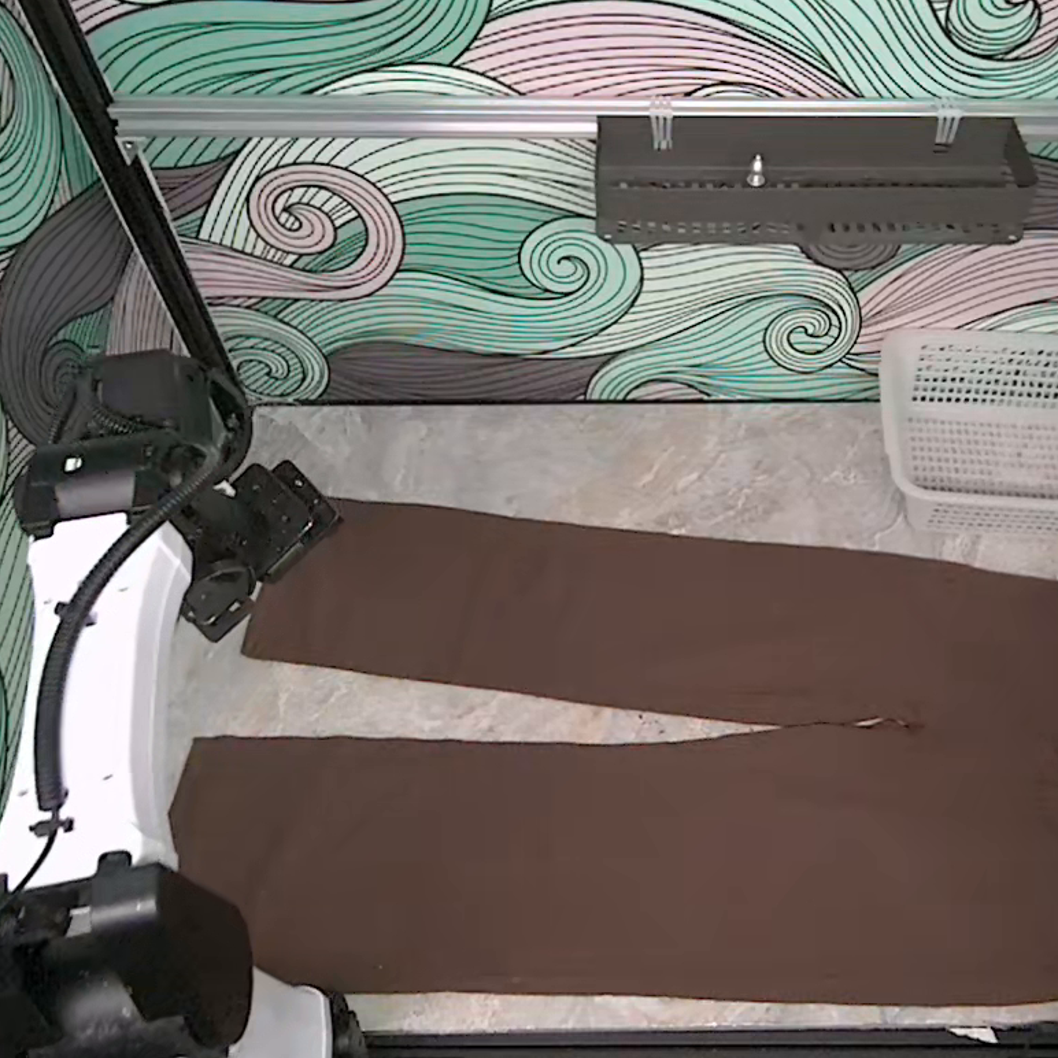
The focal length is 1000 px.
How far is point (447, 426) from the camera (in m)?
1.235
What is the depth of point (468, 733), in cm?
96.6
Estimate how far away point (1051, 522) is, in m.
1.065
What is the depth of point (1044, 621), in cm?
104.2
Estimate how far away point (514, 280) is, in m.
1.158
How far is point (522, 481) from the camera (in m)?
1.176
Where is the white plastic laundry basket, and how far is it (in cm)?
(988, 439), 121.6 cm
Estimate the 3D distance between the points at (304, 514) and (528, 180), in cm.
51.2
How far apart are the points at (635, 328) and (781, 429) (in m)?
0.220
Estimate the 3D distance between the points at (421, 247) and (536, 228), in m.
0.131
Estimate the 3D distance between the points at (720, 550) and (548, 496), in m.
0.213
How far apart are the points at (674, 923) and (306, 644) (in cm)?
46.8
